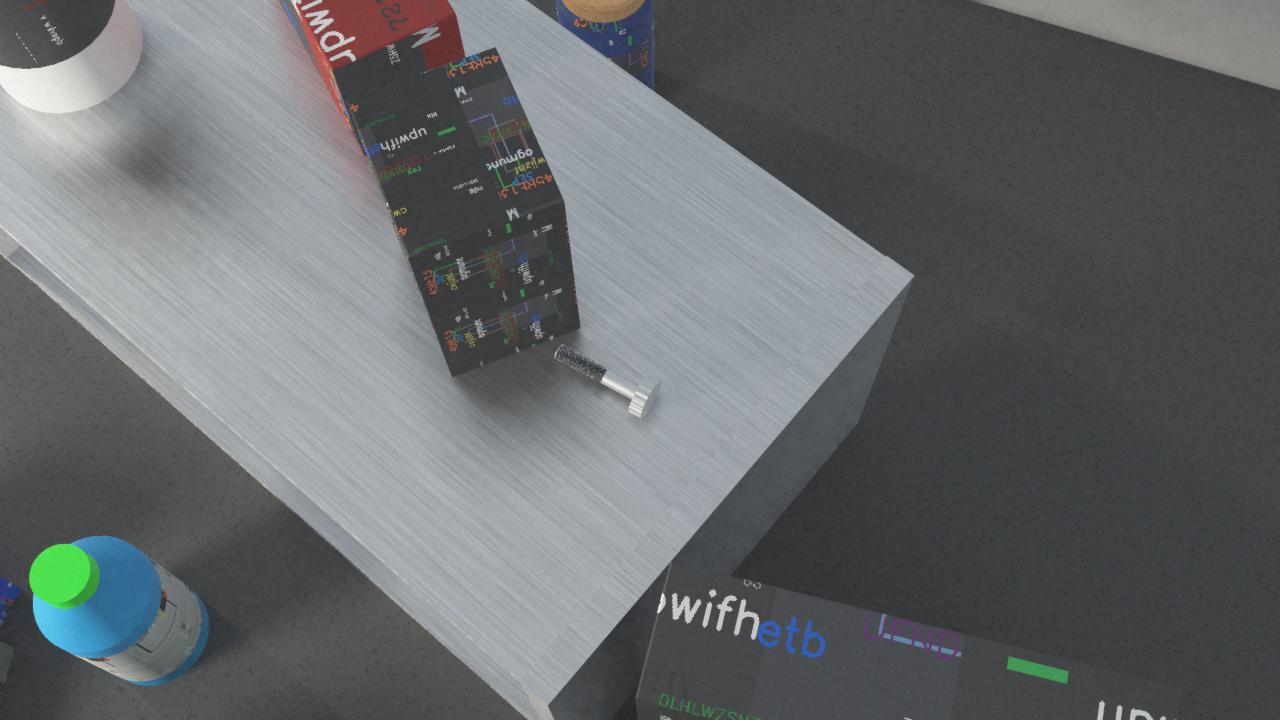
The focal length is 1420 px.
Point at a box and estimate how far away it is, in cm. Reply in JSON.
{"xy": [472, 208], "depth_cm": 55.9}
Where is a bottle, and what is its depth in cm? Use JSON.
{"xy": [118, 610], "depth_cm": 72.7}
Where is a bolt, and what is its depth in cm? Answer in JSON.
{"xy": [613, 380], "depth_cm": 65.4}
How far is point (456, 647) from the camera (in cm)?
81.5
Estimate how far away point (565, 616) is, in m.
0.626
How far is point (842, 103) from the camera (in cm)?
96.8
